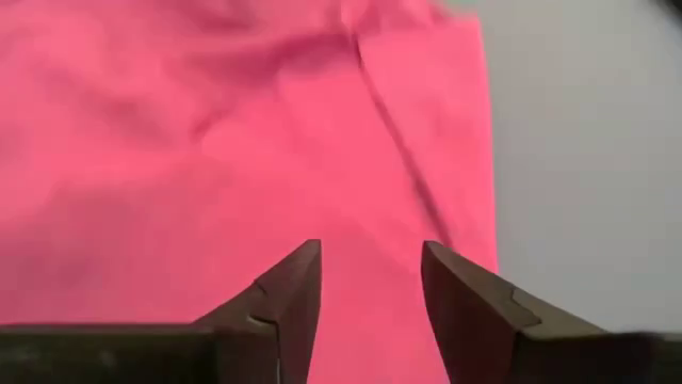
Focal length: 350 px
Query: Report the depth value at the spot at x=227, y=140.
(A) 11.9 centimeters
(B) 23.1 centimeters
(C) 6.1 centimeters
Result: B
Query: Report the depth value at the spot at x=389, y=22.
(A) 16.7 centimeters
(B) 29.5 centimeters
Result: B
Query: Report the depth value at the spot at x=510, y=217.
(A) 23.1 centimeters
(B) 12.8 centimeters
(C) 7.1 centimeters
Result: A
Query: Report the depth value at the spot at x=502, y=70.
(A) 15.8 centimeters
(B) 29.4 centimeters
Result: B
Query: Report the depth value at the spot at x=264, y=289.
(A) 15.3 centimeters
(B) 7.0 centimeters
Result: B
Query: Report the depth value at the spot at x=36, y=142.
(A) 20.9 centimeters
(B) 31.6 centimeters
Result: A
